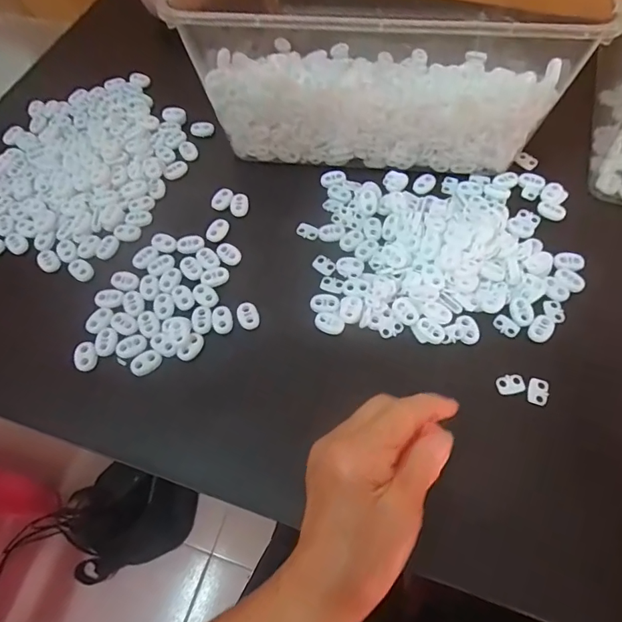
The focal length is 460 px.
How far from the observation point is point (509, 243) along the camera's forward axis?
36.0 centimetres

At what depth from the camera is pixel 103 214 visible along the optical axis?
0.40 meters

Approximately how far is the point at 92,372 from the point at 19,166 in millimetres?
232

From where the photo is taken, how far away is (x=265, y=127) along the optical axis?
15.16 inches

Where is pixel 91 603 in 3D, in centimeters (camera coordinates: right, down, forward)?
(-44.0, 58.8, 92.0)

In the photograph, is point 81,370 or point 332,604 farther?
point 81,370

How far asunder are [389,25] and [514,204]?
0.19 m

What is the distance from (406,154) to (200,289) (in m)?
0.21

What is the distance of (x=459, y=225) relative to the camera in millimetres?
367

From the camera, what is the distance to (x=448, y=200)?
39.2 centimetres

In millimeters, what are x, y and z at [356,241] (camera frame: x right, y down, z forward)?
(38, -58, 379)

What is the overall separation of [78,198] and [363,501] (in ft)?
1.14

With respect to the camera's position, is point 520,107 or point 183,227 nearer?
point 520,107

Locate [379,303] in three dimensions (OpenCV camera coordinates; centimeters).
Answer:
(5.2, -0.5, 34.6)

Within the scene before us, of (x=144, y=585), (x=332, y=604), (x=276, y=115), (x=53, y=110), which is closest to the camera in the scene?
(x=332, y=604)

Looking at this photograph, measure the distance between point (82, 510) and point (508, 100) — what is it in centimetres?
108.3

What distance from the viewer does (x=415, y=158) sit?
0.40 meters

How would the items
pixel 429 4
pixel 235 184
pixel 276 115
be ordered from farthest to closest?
pixel 429 4
pixel 235 184
pixel 276 115

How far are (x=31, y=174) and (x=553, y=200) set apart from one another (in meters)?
0.47

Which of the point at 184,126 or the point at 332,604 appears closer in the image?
the point at 332,604

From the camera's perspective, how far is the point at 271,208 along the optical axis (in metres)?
0.40

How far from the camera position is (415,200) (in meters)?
0.39

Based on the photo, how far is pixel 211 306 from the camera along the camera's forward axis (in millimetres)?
356
